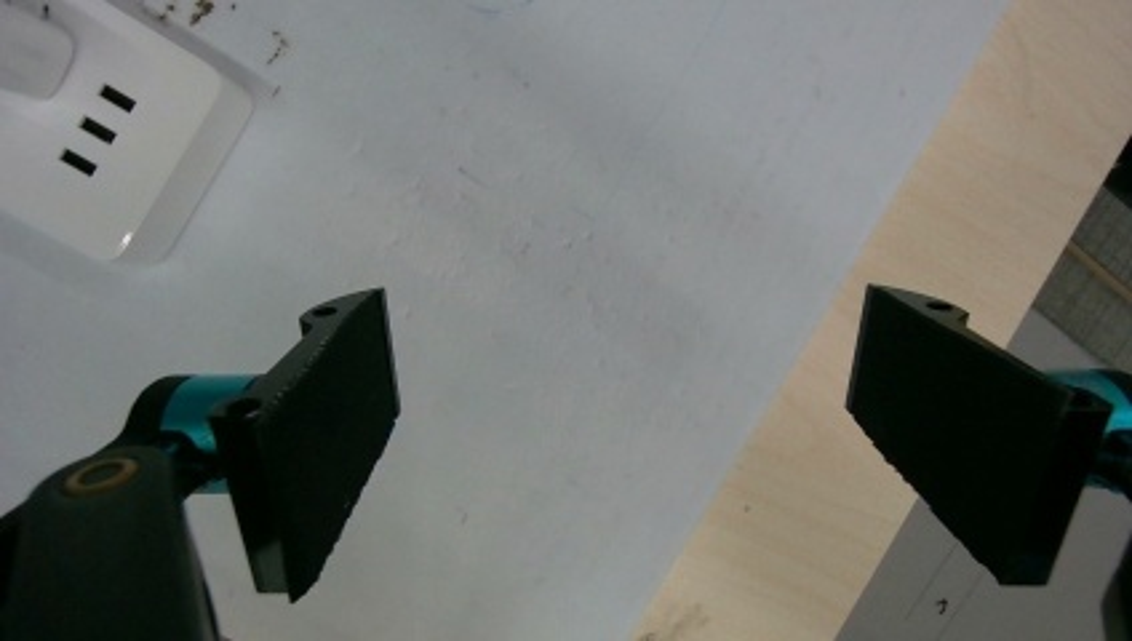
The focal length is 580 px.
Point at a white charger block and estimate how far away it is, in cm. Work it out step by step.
Location: (116, 148)
Endpoints: (47, 235), (164, 37)
Span in pixels = √((164 - 47)² + (235 - 37)²) = 230 px
Real span ≈ 8.7 cm
Distance = focal length · real span / span in pixels = 580 · 8.7 / 230 = 21.9 cm
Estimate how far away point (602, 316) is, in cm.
27.8
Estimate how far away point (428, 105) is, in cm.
26.0
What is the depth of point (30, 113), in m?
0.213
